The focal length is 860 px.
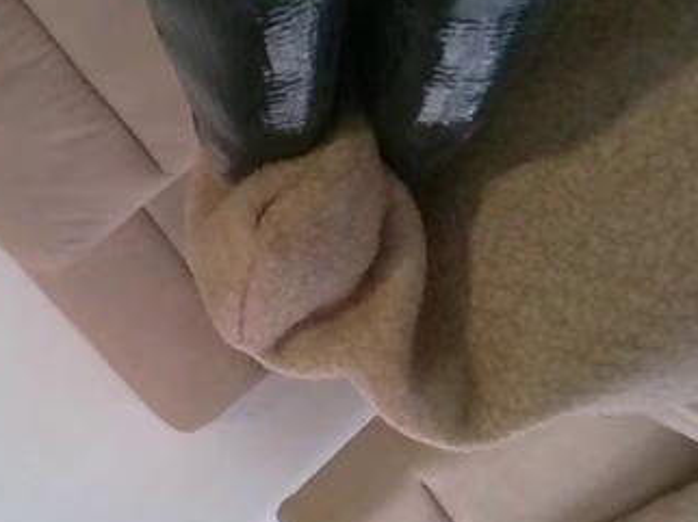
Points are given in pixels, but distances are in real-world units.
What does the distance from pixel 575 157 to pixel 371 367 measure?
3.0 centimetres

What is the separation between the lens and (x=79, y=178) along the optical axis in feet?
3.127

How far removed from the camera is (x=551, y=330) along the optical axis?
0.096 metres

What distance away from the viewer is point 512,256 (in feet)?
0.316

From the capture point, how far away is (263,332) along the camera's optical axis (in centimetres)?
9.0

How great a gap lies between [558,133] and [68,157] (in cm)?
91.5

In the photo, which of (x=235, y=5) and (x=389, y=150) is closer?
(x=235, y=5)

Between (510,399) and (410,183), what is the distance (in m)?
0.027

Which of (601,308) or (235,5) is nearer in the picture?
(235,5)

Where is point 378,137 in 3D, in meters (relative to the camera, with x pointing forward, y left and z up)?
(0.083, -0.003, 0.012)

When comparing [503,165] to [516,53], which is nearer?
[516,53]

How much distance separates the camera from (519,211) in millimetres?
96

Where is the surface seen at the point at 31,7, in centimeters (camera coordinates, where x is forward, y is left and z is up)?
(87.6, 33.0, 26.5)

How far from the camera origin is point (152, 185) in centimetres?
99.7

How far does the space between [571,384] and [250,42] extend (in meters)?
0.055

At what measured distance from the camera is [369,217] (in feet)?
0.270

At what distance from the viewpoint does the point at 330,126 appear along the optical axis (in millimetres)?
80

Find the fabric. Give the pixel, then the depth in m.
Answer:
(302,256), 0.080 m
